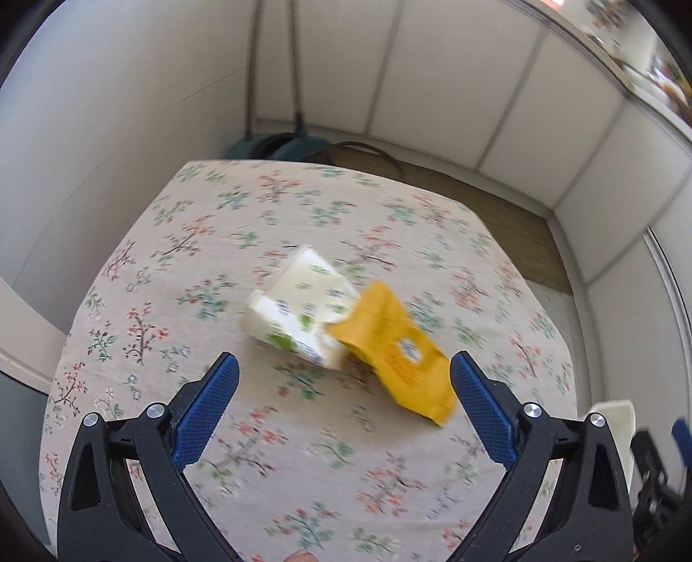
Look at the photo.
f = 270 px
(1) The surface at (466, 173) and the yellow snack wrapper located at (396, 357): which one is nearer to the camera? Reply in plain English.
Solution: Of the surface at (466, 173) and the yellow snack wrapper located at (396, 357), the lower depth value goes to the yellow snack wrapper located at (396, 357).
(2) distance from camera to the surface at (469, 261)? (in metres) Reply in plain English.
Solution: From where the picture was taken, the surface at (469, 261) is about 0.304 m away.
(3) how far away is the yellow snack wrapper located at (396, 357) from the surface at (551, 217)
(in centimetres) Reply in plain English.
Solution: Measured point to point, the surface at (551, 217) and the yellow snack wrapper located at (396, 357) are 112.2 cm apart.
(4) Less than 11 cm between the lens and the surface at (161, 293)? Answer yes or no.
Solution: no
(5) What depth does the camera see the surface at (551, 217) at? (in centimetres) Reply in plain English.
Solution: Relative to the camera, the surface at (551, 217) sits at a depth of 86.7 cm.
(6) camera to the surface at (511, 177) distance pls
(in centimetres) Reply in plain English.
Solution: Relative to the camera, the surface at (511, 177) sits at a depth of 78.9 cm.
